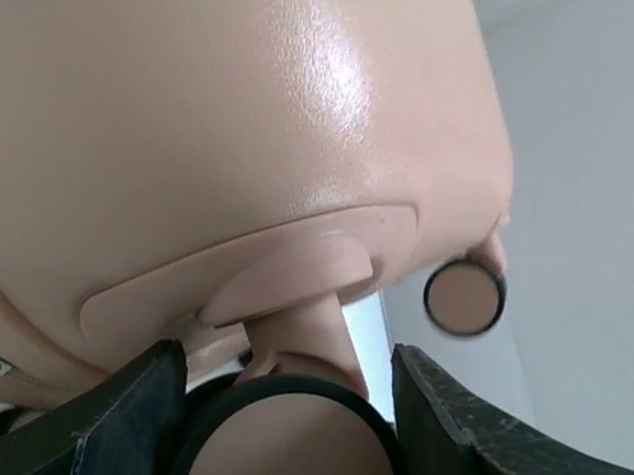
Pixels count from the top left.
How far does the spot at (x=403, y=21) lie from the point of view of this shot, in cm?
18.2
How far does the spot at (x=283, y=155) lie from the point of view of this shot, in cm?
14.2
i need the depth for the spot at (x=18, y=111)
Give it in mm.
145
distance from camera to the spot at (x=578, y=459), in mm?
76
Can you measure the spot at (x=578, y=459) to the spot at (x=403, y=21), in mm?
141
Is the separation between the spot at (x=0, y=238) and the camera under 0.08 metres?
no
